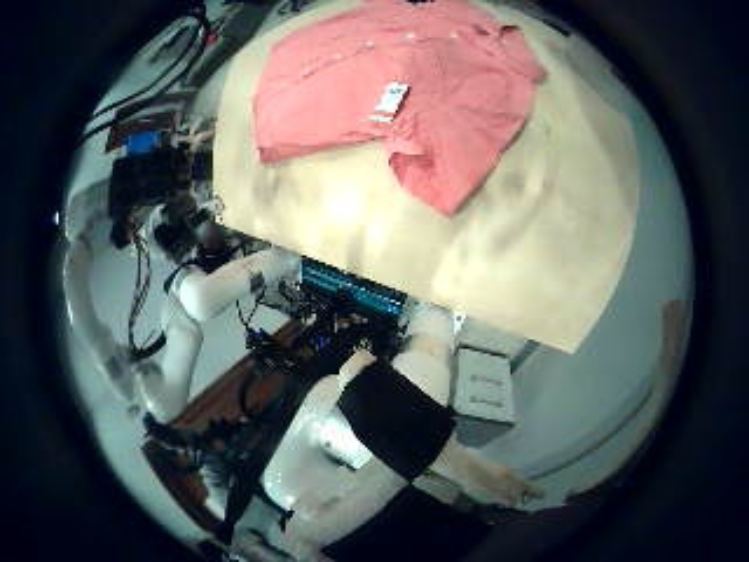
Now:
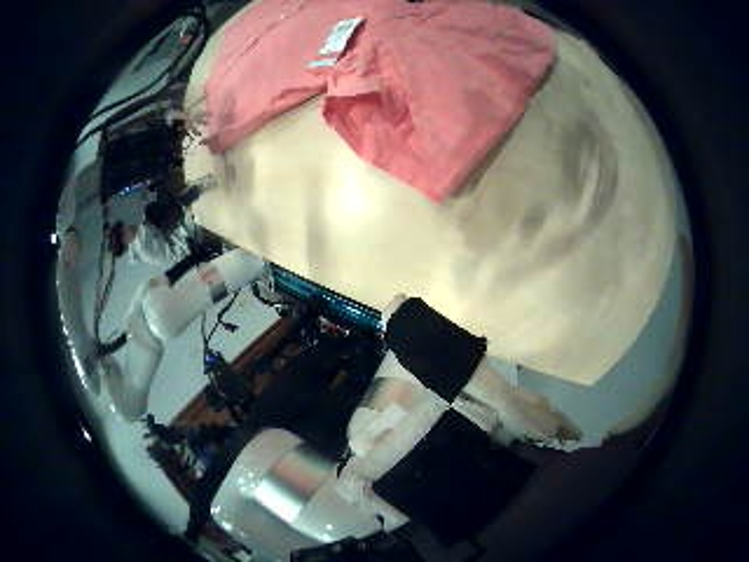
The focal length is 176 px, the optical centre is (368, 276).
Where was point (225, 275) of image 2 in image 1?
[262, 268]
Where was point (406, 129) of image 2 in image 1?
[430, 173]
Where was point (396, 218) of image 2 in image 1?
[420, 226]
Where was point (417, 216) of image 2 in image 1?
[433, 225]
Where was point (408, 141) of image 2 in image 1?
[431, 180]
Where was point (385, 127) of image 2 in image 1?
[419, 171]
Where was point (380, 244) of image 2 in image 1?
[408, 243]
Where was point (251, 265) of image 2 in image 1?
[285, 263]
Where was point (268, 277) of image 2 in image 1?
[296, 275]
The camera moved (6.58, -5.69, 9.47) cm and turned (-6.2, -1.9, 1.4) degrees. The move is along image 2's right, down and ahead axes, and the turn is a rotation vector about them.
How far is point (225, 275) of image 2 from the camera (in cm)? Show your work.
In image 1: (262, 268)
Lens distortion: too large to triangulate
Estimated depth: about 33.0 cm
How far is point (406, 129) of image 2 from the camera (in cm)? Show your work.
In image 1: (430, 173)
Lens distortion: too large to triangulate
Estimated depth: about 12.1 cm
